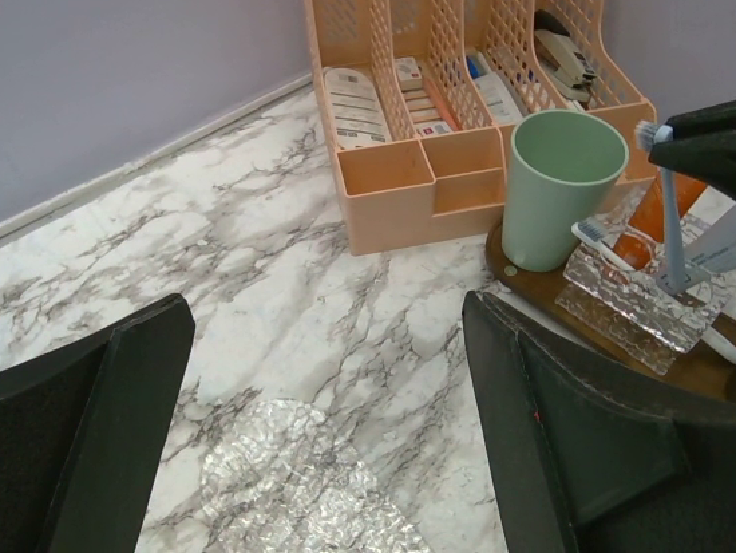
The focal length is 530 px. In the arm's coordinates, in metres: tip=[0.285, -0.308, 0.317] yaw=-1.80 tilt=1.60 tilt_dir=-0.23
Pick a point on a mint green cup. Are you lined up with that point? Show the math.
Mint green cup: pixel (568, 157)
Spot straight below the gripper: (362, 540)
Offset right in the image ≈ 0.186 m
Offset up in the image ≈ 0.261 m
Image right, in the arm's axes = (cos(yaw), sin(yaw)) = (cos(-1.80), sin(-1.80)) = (-0.227, -0.974)
Image up, in the arm's axes = (-sin(yaw), cos(yaw)) = (0.974, -0.227)
Move = offset right × image right + offset up × image up = 0.186 × (-0.227, -0.974) + 0.261 × (0.974, -0.227) = (0.212, -0.240) m
Target = tip + move = (0.285, -0.308) + (0.212, -0.240) = (0.497, -0.548) m
Length of the move = √(0.212² + (-0.240)²) = 0.320 m
Lined up (within 0.02 m)? 0.320 ≥ 0.02, so no
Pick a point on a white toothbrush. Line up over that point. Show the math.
White toothbrush: pixel (589, 230)
Spot straight below the gripper: (362, 540)
Offset right in the image ≈ 0.177 m
Offset up in the image ≈ 0.175 m
Image right, in the arm's axes = (cos(yaw), sin(yaw)) = (cos(-1.80), sin(-1.80)) = (-0.227, -0.974)
Image up, in the arm's axes = (-sin(yaw), cos(yaw)) = (0.974, -0.227)
Move = offset right × image right + offset up × image up = 0.177 × (-0.227, -0.974) + 0.175 × (0.974, -0.227) = (0.130, -0.212) m
Target = tip + move = (0.285, -0.308) + (0.130, -0.212) = (0.415, -0.520) m
Length of the move = √(0.130² + (-0.212)²) = 0.249 m
Lined up to begin with (within 0.02 m)? 0.249 ≥ 0.02, so no
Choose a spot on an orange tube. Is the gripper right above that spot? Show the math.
Orange tube: pixel (648, 218)
Spot straight below the gripper: (362, 540)
Offset right in the image ≈ 0.226 m
Offset up in the image ≈ 0.187 m
Image right, in the arm's axes = (cos(yaw), sin(yaw)) = (cos(-1.80), sin(-1.80)) = (-0.227, -0.974)
Image up, in the arm's axes = (-sin(yaw), cos(yaw)) = (0.974, -0.227)
Move = offset right × image right + offset up × image up = 0.226 × (-0.227, -0.974) + 0.187 × (0.974, -0.227) = (0.131, -0.263) m
Target = tip + move = (0.285, -0.308) + (0.131, -0.263) = (0.416, -0.571) m
Length of the move = √(0.131² + (-0.263)²) = 0.294 m
Lined up (within 0.02 m)? 0.294 ≥ 0.02, so no
